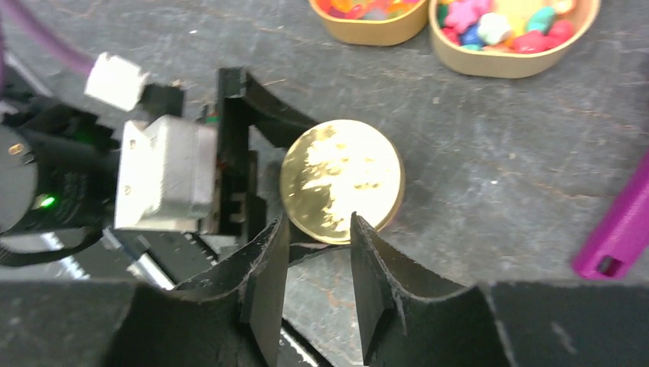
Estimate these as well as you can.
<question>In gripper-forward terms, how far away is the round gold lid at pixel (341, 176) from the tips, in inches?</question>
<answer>The approach-axis offset between the TCP and the round gold lid at pixel (341, 176) is 2.4 in.</answer>
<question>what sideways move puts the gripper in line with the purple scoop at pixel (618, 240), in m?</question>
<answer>The arm's lateral step to align the jaws with the purple scoop at pixel (618, 240) is 0.182 m to the right.</answer>
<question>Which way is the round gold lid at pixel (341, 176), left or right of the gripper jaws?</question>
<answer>Relative to the end effector, the round gold lid at pixel (341, 176) falls on the right.</answer>
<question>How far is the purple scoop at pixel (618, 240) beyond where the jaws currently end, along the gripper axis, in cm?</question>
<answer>Along where the gripper points, the separation between its tips and the purple scoop at pixel (618, 240) is 1.9 cm.</answer>
